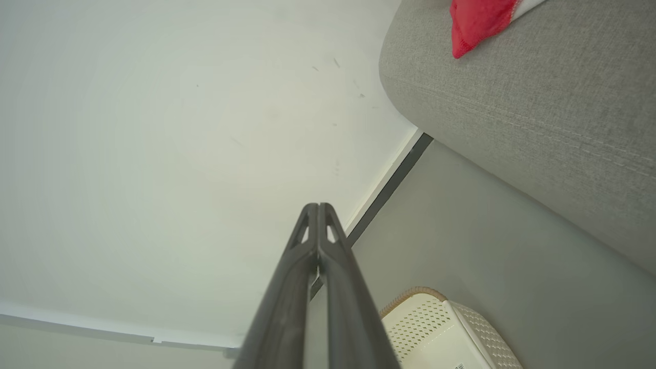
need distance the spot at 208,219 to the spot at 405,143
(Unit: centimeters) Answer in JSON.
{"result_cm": 59.9}
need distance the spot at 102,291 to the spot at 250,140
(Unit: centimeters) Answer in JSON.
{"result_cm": 75.2}
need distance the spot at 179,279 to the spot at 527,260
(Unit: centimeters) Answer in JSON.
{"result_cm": 95.7}
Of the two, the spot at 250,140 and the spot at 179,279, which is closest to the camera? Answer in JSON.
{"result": "spot at 250,140"}
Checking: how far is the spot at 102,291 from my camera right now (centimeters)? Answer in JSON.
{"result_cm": 79.4}
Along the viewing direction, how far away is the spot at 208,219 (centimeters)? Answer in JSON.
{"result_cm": 71.2}
